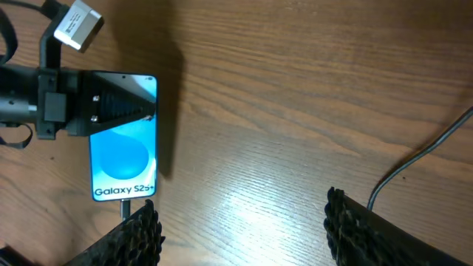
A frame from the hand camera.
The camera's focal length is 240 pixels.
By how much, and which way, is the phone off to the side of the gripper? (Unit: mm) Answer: Left by 134 millimeters
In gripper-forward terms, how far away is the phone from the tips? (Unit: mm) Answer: 177 millimeters
